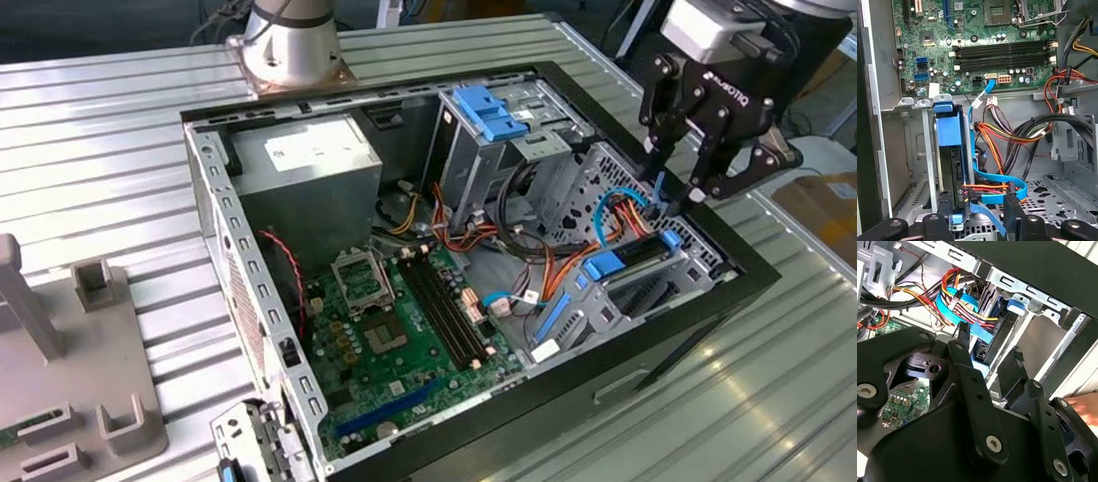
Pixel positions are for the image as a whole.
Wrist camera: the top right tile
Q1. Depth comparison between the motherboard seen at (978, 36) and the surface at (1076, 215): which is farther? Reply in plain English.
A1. When the motherboard seen at (978, 36) and the surface at (1076, 215) are compared by camera distance, the farther is the motherboard seen at (978, 36).

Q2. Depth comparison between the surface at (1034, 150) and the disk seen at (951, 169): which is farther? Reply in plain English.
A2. When the surface at (1034, 150) and the disk seen at (951, 169) are compared by camera distance, the farther is the surface at (1034, 150).

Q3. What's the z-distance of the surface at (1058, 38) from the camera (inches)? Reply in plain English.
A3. The surface at (1058, 38) appears at a camera distance of 14.3 in.

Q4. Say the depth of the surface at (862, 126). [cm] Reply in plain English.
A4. Seen from the camera, the surface at (862, 126) lies at a depth of 18.5 cm.

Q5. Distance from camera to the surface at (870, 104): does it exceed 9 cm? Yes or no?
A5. yes

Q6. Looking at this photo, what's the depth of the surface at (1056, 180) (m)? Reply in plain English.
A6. The distance from the camera to the surface at (1056, 180) is 0.365 m.

